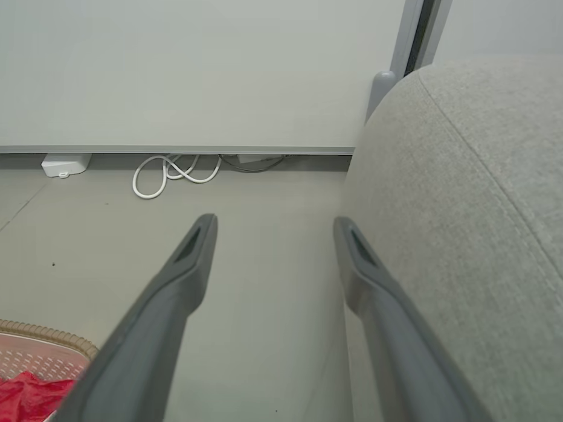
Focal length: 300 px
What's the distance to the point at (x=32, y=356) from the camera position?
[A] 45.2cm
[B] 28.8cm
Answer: [B] 28.8cm
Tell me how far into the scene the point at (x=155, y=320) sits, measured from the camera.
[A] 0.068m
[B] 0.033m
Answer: [A] 0.068m
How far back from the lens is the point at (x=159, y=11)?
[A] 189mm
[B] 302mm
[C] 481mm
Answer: [C] 481mm
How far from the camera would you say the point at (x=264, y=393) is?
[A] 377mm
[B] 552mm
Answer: [A] 377mm
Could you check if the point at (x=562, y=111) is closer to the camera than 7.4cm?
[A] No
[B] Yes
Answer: [A] No
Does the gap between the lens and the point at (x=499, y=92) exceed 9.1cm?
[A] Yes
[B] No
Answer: [A] Yes
